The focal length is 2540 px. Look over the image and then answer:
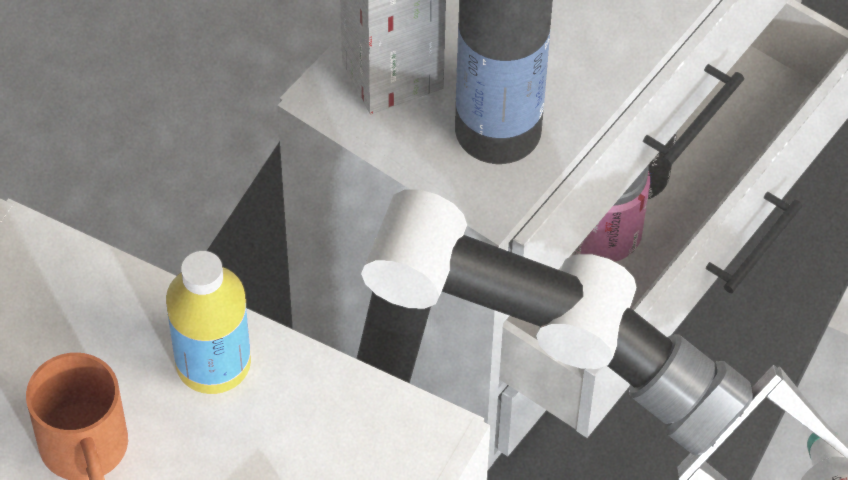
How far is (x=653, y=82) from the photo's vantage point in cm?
226.4

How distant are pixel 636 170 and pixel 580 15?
158 mm

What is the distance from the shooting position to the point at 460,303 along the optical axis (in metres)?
2.273

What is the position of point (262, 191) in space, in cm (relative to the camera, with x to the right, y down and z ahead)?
(-17.1, -5.1, 268.4)

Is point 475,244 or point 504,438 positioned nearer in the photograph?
point 475,244

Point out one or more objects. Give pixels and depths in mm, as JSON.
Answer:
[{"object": "bottle", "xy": [208, 325], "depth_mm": 1888}]

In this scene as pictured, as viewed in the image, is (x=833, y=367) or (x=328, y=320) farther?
(x=833, y=367)

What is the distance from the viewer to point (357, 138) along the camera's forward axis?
86.92 inches

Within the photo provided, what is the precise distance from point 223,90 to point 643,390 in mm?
1892

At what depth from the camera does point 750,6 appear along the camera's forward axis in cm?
236.1

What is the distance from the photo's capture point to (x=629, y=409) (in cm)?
254.7

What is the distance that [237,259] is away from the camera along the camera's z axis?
2638 mm

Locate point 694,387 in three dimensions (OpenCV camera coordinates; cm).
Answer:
(21.6, 11.8, 202.5)

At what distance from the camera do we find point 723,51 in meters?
2.366

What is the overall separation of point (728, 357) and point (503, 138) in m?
0.525

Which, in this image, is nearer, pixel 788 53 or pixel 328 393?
pixel 328 393

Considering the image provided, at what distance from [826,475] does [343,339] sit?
1.921 ft

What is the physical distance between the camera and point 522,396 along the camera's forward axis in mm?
2425
